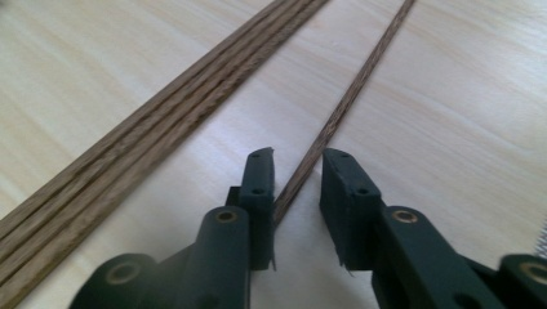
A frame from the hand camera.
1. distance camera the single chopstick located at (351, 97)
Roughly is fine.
133 mm
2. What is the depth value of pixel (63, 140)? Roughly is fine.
126 mm
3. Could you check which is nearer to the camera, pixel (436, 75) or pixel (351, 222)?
pixel (351, 222)
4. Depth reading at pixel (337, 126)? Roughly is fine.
126 mm
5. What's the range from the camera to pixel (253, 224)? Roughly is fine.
72 mm
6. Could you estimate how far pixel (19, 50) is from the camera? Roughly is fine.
149 mm
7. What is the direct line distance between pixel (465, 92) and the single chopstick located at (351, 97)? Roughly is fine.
55 mm
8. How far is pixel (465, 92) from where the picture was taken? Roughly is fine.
133 mm
